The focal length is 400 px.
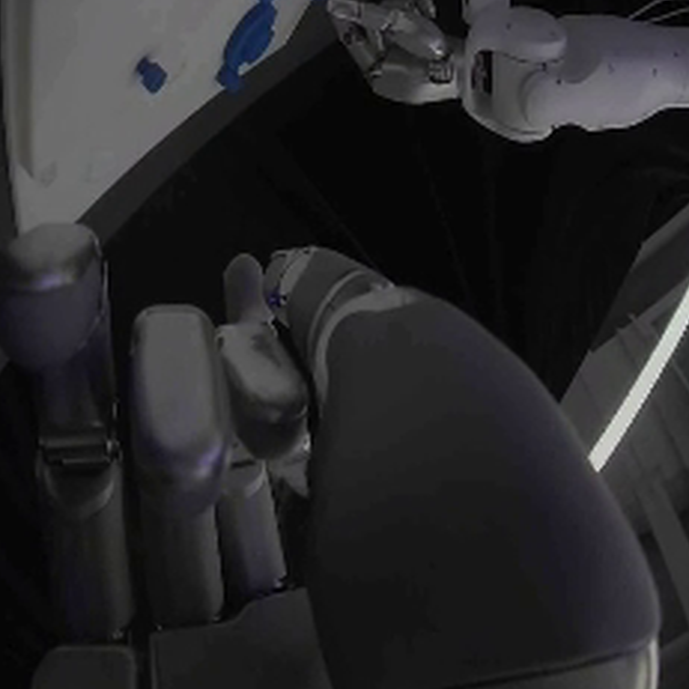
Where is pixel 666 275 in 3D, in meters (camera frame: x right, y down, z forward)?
(2.538, -0.436, 2.537)

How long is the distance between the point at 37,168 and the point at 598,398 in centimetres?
322.4

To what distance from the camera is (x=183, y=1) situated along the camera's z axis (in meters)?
0.174

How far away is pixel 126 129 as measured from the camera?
230 millimetres

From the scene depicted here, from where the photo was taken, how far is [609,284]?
50.18 inches

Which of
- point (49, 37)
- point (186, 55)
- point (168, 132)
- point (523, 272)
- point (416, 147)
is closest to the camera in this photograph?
point (49, 37)

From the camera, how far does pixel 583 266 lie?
1.191m

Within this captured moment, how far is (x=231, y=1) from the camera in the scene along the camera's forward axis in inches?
9.08

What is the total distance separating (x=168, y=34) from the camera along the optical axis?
0.610ft

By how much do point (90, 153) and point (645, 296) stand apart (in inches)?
137.07

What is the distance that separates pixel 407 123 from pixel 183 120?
643 millimetres

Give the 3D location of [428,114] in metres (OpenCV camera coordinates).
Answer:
(0.195, -0.434, 0.873)

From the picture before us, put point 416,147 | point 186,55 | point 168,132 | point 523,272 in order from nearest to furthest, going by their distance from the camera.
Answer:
point 186,55 → point 168,132 → point 416,147 → point 523,272

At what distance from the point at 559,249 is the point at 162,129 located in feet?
3.822

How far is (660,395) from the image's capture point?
2.058 meters

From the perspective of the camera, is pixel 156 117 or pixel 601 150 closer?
pixel 156 117

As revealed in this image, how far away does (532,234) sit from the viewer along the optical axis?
1069 millimetres

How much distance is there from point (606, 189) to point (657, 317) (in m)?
2.142

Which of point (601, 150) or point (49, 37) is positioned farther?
point (601, 150)

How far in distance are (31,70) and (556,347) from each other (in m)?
1.486

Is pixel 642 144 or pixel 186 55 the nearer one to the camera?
pixel 186 55

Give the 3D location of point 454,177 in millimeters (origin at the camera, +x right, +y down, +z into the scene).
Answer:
(274, -334, 943)

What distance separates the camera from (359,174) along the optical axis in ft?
2.915
